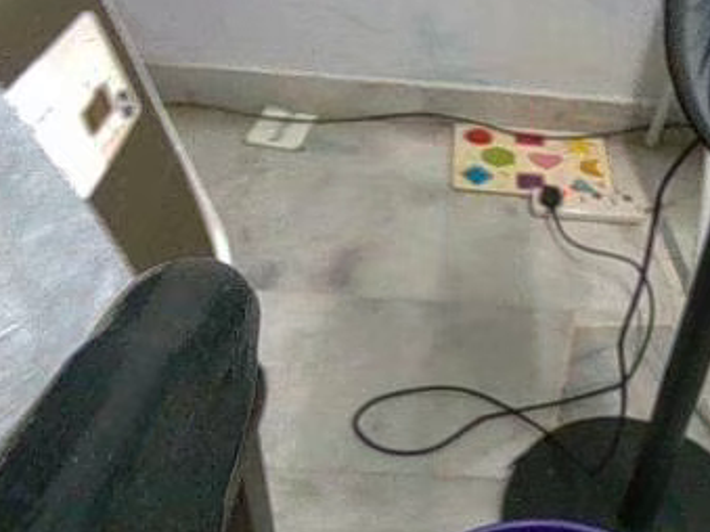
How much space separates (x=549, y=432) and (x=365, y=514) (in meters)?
0.244

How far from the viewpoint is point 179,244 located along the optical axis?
42.0 cm

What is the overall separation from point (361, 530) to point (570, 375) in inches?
14.00

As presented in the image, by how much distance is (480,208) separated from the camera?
137.3 cm

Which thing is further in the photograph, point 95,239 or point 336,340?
point 336,340

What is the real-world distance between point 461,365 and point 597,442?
0.209 meters

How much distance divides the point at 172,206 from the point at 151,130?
37 millimetres

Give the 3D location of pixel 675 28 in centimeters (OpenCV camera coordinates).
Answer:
(17.9, -13.3, 45.5)

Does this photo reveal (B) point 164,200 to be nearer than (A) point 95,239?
No

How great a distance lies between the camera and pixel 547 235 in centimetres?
132.7

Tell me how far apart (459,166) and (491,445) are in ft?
1.864

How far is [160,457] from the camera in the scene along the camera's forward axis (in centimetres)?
7.3

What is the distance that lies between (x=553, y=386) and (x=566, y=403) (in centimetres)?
2.9

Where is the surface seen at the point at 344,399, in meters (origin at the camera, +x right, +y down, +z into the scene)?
(-0.011, 0.168, 1.085)

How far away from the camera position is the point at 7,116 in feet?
0.929

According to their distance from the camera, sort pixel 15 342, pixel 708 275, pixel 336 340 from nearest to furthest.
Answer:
pixel 15 342
pixel 708 275
pixel 336 340

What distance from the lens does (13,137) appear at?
10.75 inches

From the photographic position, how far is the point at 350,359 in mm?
1135

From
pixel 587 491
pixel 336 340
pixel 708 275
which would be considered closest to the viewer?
pixel 708 275

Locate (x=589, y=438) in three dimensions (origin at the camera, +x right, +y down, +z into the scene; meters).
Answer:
(0.287, 0.213, 1.018)

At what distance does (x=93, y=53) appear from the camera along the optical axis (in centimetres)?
37.4

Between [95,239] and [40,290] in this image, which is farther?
[95,239]

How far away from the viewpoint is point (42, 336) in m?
0.242
